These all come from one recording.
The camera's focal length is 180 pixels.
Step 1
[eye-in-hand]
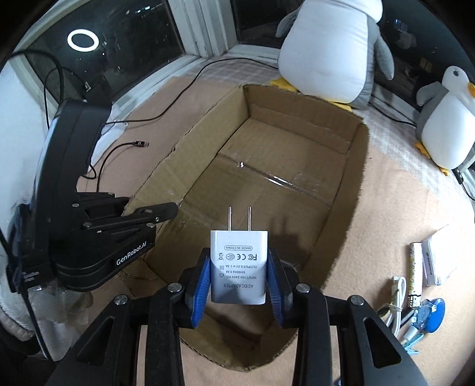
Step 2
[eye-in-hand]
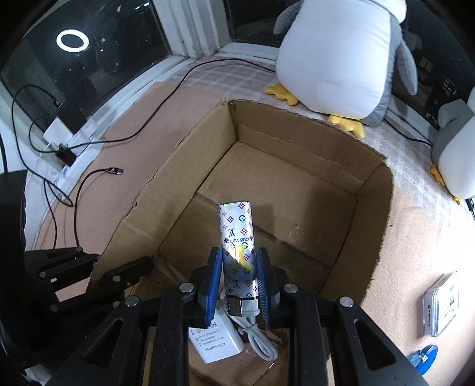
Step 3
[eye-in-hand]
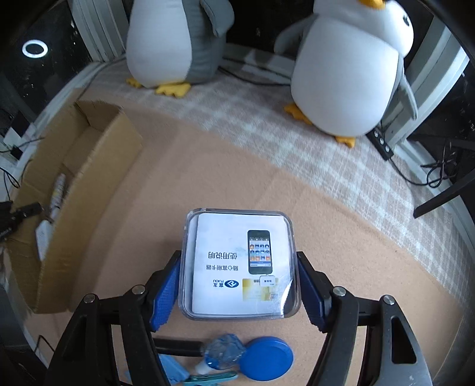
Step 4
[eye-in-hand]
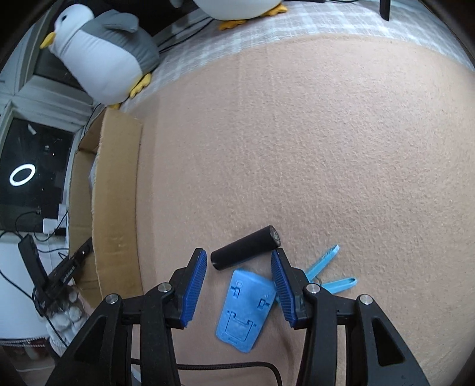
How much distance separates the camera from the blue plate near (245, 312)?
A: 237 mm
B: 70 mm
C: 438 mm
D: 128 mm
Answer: D
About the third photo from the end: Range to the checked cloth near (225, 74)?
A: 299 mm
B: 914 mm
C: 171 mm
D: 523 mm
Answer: A
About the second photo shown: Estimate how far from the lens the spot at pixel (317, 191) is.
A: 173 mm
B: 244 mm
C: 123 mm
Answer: A
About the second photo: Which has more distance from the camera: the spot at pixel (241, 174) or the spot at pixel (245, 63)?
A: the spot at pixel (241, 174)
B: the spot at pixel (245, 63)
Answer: B
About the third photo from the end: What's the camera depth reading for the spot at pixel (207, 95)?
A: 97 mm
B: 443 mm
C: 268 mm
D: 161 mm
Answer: C
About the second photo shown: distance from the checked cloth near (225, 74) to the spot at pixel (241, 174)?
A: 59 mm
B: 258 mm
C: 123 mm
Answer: B
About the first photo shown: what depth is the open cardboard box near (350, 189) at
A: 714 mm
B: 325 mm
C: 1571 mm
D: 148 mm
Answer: D
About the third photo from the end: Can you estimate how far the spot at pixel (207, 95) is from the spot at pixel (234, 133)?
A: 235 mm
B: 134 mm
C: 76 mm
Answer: B
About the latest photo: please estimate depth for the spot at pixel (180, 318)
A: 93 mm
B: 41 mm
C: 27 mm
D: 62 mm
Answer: D
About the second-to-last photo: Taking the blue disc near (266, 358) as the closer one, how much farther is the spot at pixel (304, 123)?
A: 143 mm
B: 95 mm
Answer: B
